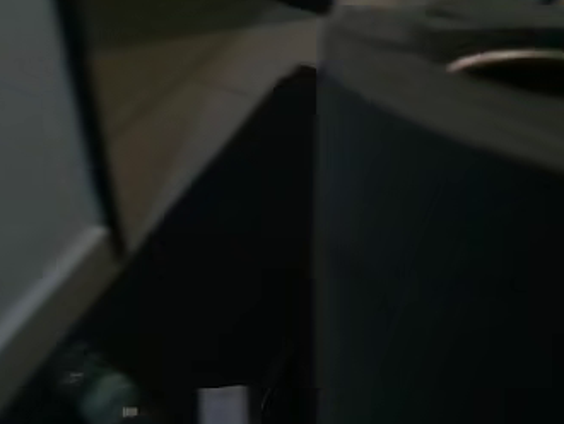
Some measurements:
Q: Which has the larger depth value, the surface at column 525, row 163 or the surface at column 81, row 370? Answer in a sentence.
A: The surface at column 81, row 370 is further away.
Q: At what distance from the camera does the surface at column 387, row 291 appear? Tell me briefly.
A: 113 mm from the camera.
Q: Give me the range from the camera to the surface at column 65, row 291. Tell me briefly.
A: Approximately 853 mm.
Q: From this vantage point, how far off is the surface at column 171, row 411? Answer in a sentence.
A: The depth is 791 mm.
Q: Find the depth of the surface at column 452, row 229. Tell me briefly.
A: Roughly 102 mm.
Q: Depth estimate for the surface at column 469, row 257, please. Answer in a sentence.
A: That's 103 mm.
